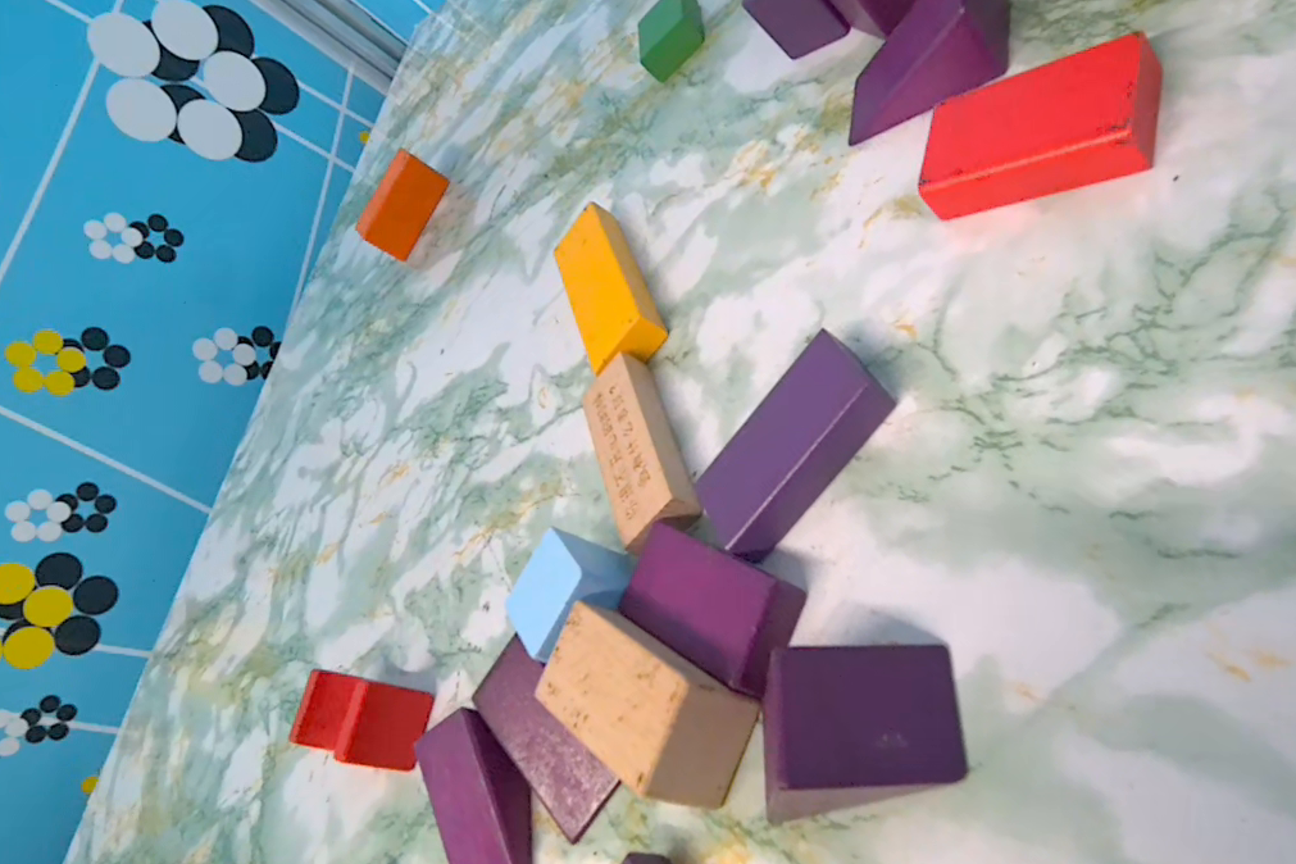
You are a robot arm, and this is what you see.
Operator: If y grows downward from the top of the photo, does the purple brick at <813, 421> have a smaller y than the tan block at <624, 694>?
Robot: yes
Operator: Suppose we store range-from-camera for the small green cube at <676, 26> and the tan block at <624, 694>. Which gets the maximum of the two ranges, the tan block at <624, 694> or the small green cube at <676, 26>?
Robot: the small green cube
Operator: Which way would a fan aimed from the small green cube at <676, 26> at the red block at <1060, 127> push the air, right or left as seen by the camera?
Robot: right
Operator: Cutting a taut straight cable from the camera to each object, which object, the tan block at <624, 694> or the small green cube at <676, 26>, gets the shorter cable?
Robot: the tan block
